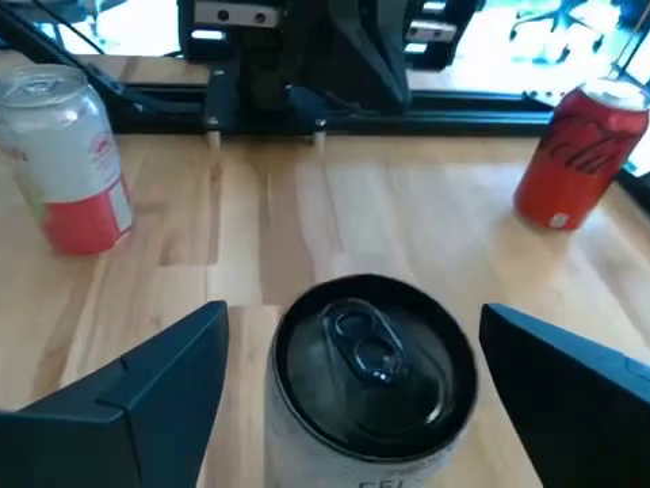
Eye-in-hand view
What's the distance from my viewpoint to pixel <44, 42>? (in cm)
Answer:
38.2
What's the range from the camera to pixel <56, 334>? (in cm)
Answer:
28.3
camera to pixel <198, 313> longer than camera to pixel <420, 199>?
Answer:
no
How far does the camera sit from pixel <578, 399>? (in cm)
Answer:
7.2
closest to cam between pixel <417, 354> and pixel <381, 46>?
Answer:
pixel <417, 354>
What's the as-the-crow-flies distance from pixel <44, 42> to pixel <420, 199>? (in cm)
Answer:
36.3
